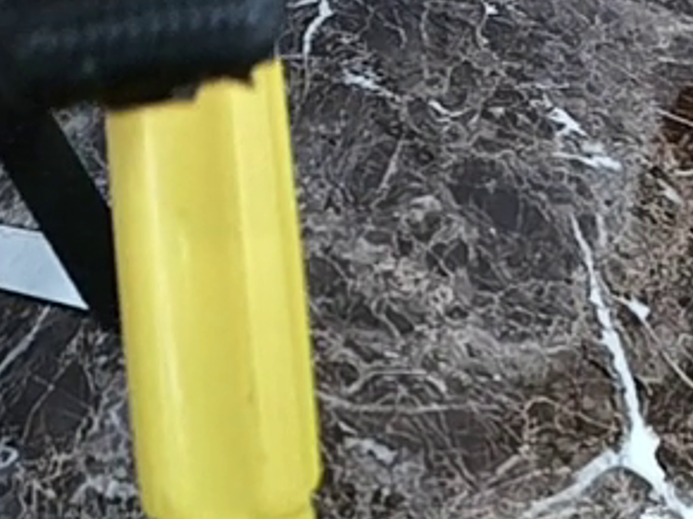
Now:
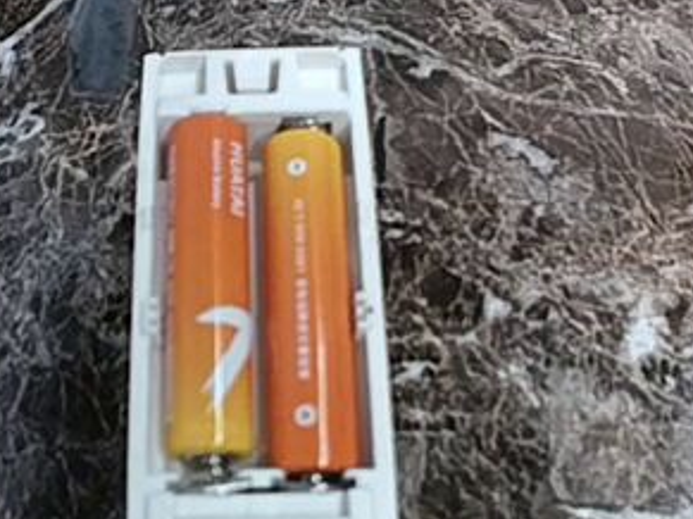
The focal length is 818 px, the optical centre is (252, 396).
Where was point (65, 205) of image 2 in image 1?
[41, 518]
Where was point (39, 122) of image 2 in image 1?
[13, 453]
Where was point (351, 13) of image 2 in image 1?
hidden
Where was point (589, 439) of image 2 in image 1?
out of view
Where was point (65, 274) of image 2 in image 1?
out of view
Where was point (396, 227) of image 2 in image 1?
hidden
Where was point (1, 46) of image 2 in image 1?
out of view
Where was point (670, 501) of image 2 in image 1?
out of view
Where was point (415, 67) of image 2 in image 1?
hidden
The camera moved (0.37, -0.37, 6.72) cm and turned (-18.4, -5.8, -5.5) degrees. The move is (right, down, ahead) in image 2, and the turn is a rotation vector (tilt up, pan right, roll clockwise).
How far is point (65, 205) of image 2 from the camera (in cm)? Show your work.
Same point in image 1: (41, 518)
Lens distortion: small
Without the rotation = (41, 518) rotated by (18.4, 5.8, 5.5) degrees = (129, 237)
Shift in x = 129 - 65 = 64 px
Pixels from centre = 129 - 252 = -123 px
Depth = (focal length * move right - pixels from centre * move ahead) / shift = (818 * 0.37 - (-123) * 6.72) / 64 = (302.66 - (-826.56)) / 64 = 1129.22 / 64 = 17.6 cm
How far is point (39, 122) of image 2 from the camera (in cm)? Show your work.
Same point in image 1: (13, 453)
Lens distortion: too large to triangulate
Depth by eye ~ 18.8 cm
